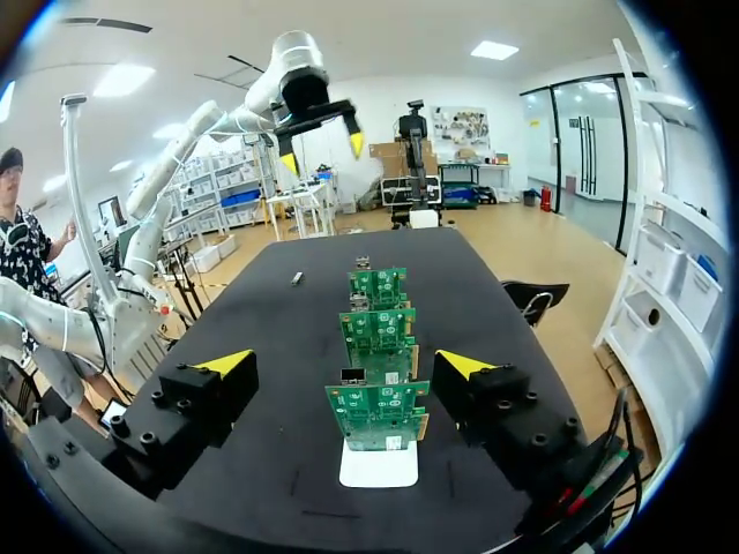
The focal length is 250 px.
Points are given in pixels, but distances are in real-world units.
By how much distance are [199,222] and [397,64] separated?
470.9cm

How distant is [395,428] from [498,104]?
5.002m

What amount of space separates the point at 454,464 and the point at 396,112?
433.0 centimetres

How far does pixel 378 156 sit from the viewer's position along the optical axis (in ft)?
11.256

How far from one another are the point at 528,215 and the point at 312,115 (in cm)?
389.0

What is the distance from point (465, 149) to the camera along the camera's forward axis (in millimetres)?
3579

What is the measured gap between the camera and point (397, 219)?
2.740 meters

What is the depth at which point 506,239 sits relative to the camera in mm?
2348

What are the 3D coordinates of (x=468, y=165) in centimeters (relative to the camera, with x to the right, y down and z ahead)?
(189.4, -172.2, 346.8)

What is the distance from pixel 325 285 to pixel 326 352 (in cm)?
21.3

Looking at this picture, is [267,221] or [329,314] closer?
[329,314]

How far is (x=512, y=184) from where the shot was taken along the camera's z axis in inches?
147.29

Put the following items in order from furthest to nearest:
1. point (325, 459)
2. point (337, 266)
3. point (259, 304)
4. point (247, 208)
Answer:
1. point (247, 208)
2. point (337, 266)
3. point (259, 304)
4. point (325, 459)

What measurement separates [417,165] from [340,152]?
197.2cm

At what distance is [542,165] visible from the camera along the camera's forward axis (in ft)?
10.370

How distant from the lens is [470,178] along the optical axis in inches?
144.25

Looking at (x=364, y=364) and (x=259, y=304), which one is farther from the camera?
(x=259, y=304)

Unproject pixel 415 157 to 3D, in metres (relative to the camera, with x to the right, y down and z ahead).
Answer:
(0.599, -1.096, 2.162)

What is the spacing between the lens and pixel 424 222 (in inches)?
97.81

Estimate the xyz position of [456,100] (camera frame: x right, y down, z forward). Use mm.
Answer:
(1770, -2906, 3189)

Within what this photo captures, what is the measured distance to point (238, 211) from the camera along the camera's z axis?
4455 mm

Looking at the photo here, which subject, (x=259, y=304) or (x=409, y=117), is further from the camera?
(x=409, y=117)

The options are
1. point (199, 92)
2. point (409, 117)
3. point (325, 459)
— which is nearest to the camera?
point (325, 459)
